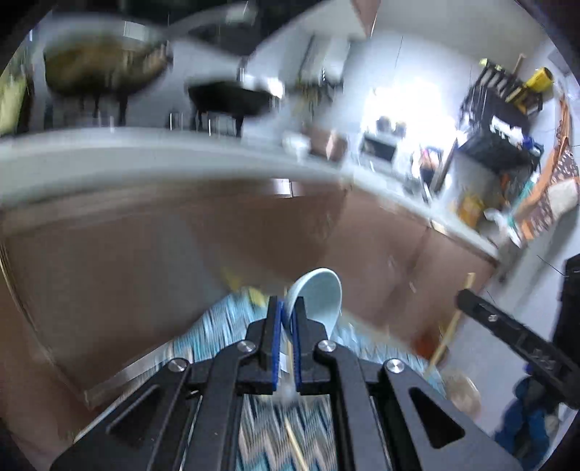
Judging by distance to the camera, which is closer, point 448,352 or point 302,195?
point 302,195

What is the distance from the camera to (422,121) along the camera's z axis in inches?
47.18

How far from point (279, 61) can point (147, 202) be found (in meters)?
1.218

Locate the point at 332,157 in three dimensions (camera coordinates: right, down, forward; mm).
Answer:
(291, -554, 1326)

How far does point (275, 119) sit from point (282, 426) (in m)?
1.389

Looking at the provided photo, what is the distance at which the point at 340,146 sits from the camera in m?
1.315

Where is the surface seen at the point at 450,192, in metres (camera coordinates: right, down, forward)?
(1.128, -0.354, 1.207)

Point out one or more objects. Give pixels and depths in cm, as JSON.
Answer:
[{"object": "counter", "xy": [145, 159], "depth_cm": 19.0}]

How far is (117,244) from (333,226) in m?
1.010

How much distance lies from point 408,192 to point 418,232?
0.542 m

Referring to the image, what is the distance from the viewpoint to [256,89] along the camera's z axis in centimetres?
48.3

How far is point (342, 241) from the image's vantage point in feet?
3.668

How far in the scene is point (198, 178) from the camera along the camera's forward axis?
0.273 metres

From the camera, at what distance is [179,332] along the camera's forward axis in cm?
37.5

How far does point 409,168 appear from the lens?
1.269 meters

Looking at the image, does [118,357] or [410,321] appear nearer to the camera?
[118,357]

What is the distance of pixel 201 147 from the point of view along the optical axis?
9.89 inches

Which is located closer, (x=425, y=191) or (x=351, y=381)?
(x=351, y=381)
